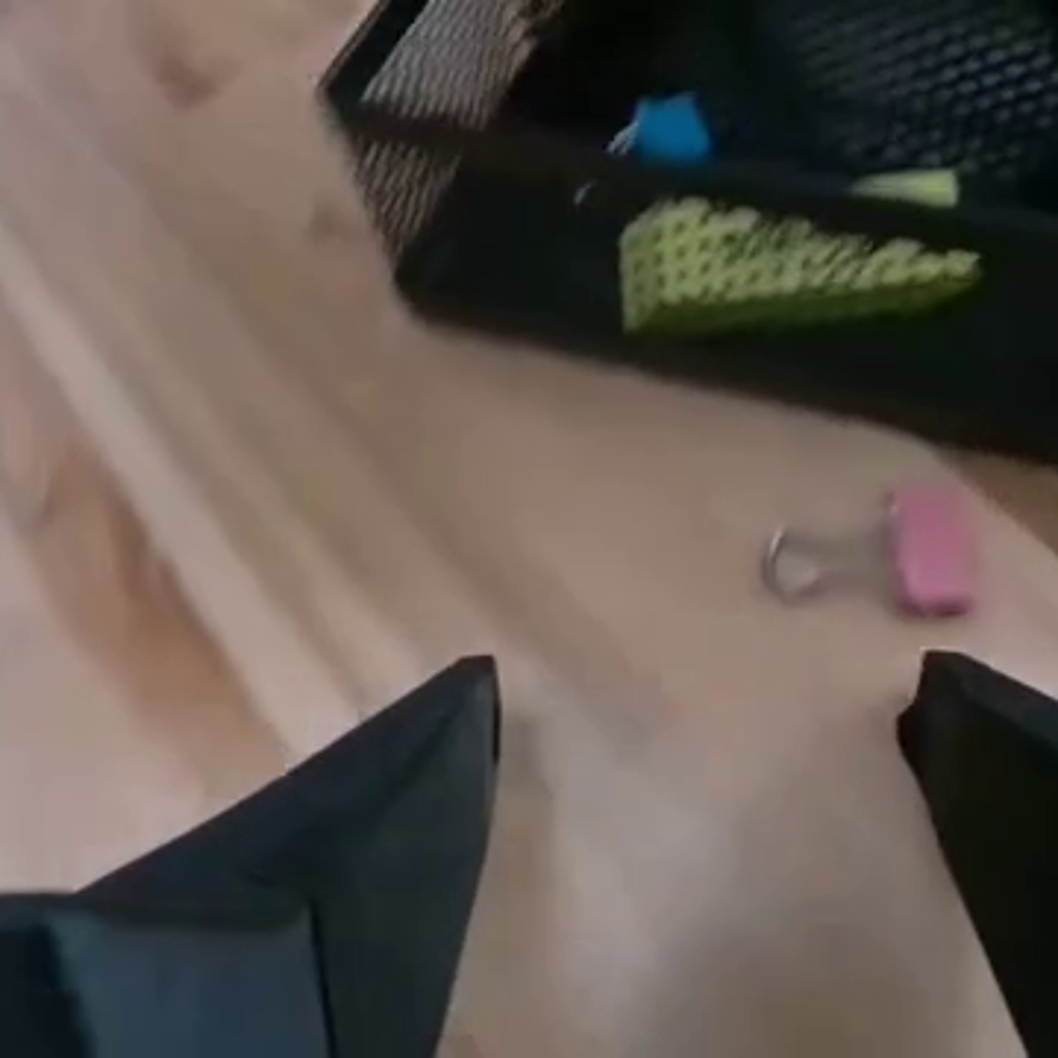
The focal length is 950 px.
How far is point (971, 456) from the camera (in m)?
0.131
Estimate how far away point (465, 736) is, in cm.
8.9
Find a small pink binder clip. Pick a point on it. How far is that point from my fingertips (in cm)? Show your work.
Where the fingertips would meet: at (723, 695), depth: about 10.9 cm
Small pink binder clip: at (918, 559), depth: about 12.3 cm
Ahead = object depth - fingertip depth = 12.3 - 10.9 = 1.4 cm
Right of the fingertips: about 2.7 cm
Down from the fingertips: about -1.5 cm
Straight-line distance = sqrt(ahead^2 + right^2 + down^2) = sqrt(1.4^2 + 2.7^2 + (-1.5)^2) = 3.4 cm
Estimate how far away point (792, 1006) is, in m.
0.104
